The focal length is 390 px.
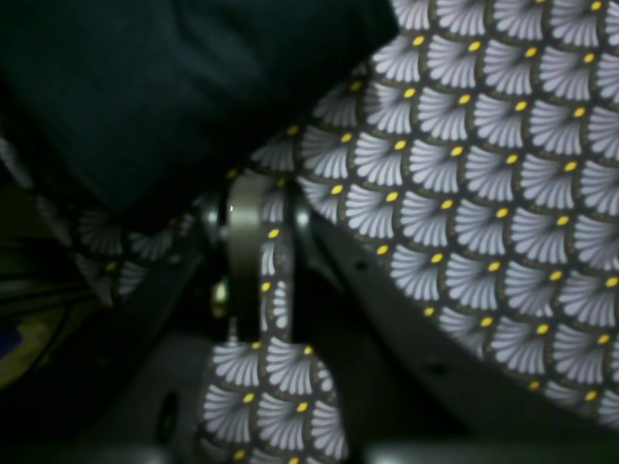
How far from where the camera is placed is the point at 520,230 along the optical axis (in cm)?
20.3

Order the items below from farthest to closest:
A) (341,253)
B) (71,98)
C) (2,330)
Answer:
(2,330), (71,98), (341,253)

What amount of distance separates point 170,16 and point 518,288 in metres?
0.203

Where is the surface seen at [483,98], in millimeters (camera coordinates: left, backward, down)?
(-85, -203, -66)

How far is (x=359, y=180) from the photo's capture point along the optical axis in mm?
199

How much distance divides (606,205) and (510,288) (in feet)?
0.202

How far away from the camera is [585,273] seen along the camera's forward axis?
20.4cm

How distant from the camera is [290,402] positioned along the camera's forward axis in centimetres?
19.3

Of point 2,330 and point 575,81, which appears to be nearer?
point 575,81

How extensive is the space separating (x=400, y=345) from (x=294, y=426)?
0.154 m

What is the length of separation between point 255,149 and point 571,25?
165mm

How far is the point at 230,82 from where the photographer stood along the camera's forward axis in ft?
0.532

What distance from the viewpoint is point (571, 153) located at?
0.205 m

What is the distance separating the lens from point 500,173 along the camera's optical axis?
0.666ft

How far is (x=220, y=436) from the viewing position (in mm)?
188

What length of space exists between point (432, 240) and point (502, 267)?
3.6 centimetres

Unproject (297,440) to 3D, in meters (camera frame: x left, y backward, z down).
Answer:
(0.006, -0.192, 0.103)

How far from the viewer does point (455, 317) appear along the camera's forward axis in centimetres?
20.0

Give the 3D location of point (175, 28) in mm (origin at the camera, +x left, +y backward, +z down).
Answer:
(56, -159, -85)

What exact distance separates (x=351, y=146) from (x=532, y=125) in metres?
0.089

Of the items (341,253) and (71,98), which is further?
(71,98)

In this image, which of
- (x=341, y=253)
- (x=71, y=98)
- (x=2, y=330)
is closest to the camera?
(x=341, y=253)

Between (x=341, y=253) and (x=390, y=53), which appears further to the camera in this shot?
(x=390, y=53)
